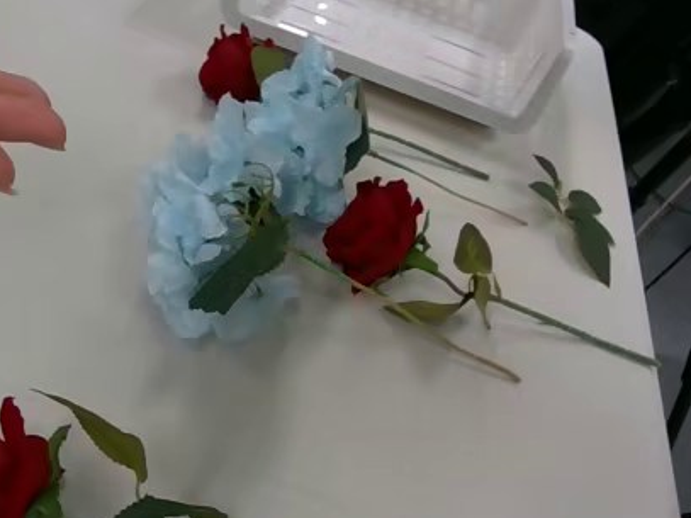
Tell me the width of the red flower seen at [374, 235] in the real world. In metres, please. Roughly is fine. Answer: 0.06 metres
